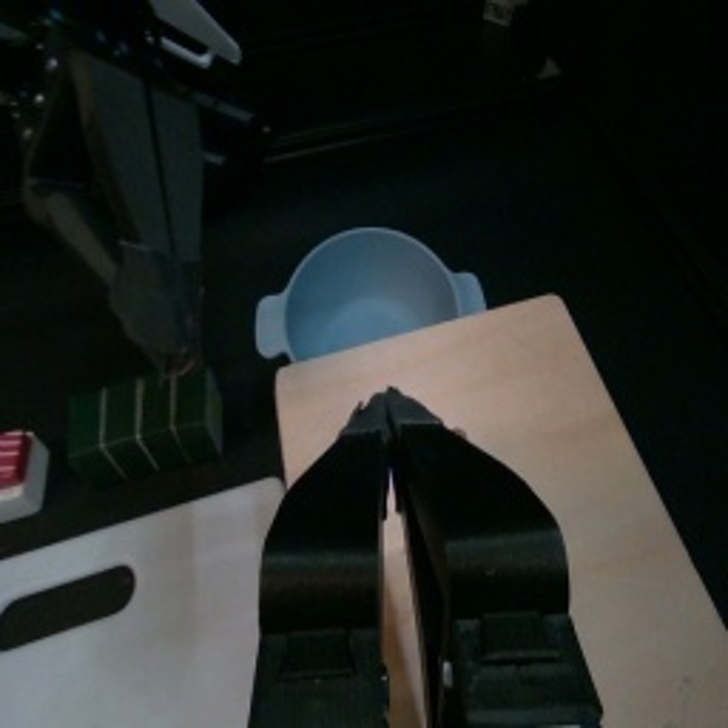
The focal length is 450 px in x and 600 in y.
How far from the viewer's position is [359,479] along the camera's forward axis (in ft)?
0.29

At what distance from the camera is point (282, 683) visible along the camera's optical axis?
6.7cm

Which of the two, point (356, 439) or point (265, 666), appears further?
point (356, 439)

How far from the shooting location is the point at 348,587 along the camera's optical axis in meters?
0.07

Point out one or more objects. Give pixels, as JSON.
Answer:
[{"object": "dark green sushi roll", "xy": [143, 422]}, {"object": "pale wooden box", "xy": [567, 484]}]

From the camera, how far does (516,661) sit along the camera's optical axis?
0.223ft

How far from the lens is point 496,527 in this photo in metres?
0.07

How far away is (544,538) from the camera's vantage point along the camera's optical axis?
7.3 cm

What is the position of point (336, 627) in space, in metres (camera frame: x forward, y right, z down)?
(0.071, -0.004, 0.032)

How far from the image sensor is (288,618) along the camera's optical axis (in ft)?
0.23

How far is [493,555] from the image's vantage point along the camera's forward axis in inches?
2.83

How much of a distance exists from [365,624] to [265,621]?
0.053 ft

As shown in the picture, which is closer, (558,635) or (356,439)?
(558,635)

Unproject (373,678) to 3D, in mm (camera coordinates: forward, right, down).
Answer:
(67, 2, 36)
